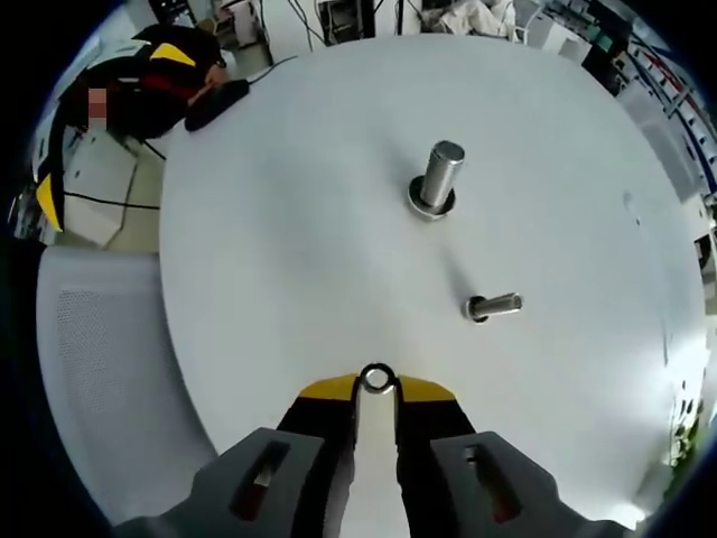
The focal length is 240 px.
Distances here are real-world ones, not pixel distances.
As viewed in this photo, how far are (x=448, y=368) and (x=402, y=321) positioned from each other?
49 millimetres

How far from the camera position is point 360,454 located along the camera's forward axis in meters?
0.143

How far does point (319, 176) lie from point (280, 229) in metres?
0.058

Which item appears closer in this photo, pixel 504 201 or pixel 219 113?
pixel 504 201

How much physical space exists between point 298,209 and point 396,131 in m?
0.122

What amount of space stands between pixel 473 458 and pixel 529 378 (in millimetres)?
146

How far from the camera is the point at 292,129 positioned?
21.3 centimetres

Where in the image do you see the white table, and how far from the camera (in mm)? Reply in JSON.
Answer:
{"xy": [280, 225], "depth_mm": 186}

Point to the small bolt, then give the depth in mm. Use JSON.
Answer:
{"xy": [493, 305], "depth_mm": 125}

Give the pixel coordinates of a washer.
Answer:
(365,379)

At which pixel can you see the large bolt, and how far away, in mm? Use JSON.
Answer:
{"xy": [436, 177], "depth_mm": 132}

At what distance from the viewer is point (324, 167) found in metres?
0.197

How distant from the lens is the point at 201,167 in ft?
0.701

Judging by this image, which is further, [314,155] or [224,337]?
[314,155]

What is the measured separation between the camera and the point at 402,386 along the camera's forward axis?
9.4 cm

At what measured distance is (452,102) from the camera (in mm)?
213

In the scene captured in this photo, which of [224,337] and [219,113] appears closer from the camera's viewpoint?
[224,337]

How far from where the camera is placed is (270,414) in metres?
0.153

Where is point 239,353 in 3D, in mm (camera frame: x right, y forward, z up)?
(-103, 165, -64)

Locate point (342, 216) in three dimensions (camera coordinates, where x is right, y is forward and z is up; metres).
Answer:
(-0.019, 0.184, 0.046)

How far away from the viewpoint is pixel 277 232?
18.5 centimetres
